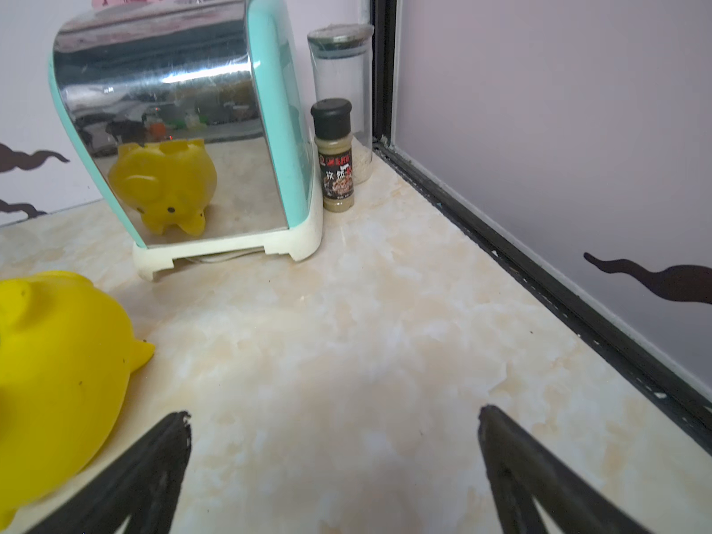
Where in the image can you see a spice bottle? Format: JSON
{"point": [333, 158]}

